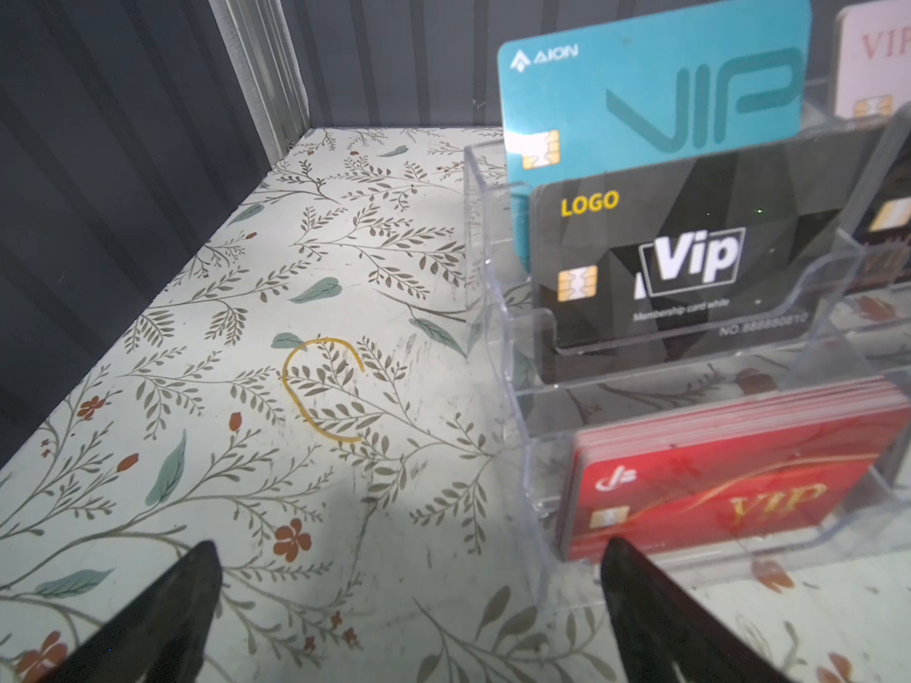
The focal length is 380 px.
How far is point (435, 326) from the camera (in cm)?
20.7
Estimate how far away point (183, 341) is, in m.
0.224
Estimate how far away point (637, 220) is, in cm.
10.5
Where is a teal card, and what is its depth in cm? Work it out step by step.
Position in the image: (679, 83)
Edge pixels: (507, 157), (801, 101)
Size in pixels = √((801 - 507)² + (157 - 101)²) = 299 px
Physical size ≈ 8.4 cm
Depth = focal length × physical size / size in pixels = 380 × 8.4 / 299 = 10.7 cm
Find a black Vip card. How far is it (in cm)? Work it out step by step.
Position in the image: (683, 243)
Edge pixels: (535, 287), (834, 229)
Size in pixels = √((834 - 535)² + (287 - 229)²) = 305 px
Physical size ≈ 8.7 cm
Depth = focal length × physical size / size in pixels = 380 × 8.7 / 305 = 10.8 cm
